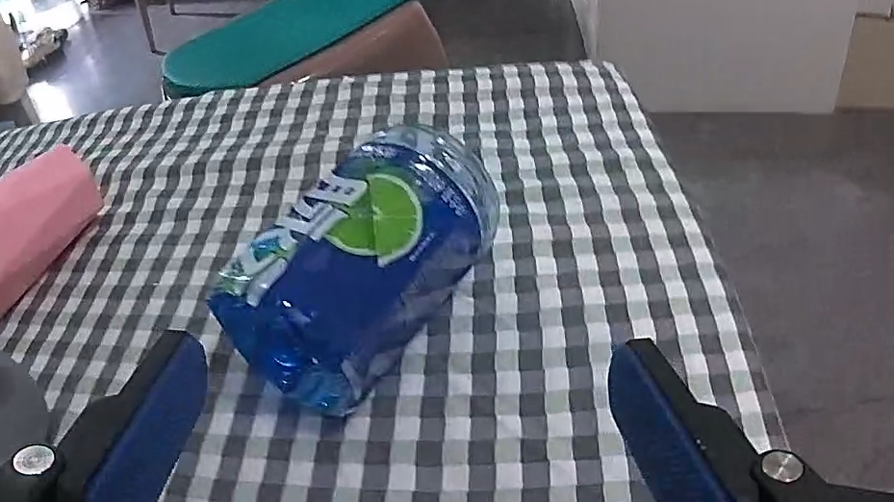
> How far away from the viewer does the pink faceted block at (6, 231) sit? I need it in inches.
10.7
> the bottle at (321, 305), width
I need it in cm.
6.6
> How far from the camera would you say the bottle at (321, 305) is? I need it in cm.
19.3
